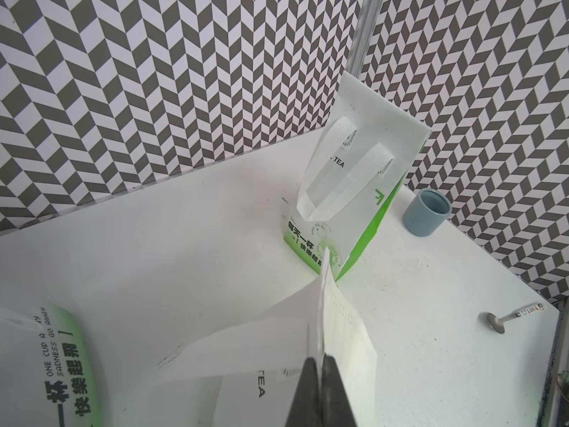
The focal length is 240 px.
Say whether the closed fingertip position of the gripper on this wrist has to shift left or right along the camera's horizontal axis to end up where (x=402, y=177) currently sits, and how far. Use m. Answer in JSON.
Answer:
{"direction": "right", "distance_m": 0.127}

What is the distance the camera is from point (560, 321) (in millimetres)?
416

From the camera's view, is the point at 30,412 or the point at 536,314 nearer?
the point at 30,412

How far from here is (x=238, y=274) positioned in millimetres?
391

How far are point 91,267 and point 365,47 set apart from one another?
0.716 meters

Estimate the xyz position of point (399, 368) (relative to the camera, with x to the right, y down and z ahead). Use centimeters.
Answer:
(17.1, 21.6, 32.7)

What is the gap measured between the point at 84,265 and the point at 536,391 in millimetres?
720

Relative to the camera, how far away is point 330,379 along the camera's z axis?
0.242 feet

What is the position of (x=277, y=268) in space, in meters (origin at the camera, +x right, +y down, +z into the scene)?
(-0.008, 0.090, 0.405)

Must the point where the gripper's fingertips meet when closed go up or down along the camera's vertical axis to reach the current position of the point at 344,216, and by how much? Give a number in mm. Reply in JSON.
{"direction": "up", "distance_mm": 52}

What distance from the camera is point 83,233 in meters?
0.402

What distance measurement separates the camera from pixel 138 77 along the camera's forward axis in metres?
0.390

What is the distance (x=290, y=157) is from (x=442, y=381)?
508 mm

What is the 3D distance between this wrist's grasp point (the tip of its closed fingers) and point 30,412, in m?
0.268

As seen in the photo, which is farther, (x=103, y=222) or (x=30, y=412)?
(x=103, y=222)

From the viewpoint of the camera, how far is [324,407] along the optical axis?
0.209 ft

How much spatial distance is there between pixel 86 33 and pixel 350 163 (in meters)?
0.355

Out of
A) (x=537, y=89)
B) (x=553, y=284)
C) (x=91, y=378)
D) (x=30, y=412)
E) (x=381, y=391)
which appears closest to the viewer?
(x=30, y=412)

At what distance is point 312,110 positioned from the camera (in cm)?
67.3

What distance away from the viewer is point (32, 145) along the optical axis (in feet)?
1.196

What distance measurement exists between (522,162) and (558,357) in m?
0.353

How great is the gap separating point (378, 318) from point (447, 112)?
0.467 metres

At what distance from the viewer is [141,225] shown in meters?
0.425

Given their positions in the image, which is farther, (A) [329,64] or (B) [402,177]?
(A) [329,64]

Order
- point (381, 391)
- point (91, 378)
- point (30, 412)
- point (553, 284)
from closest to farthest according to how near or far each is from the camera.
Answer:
point (30, 412)
point (91, 378)
point (381, 391)
point (553, 284)

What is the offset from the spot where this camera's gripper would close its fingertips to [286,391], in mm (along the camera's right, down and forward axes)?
(-9, 21, 16)

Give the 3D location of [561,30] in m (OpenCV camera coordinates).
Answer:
(0.449, -0.281, 0.363)
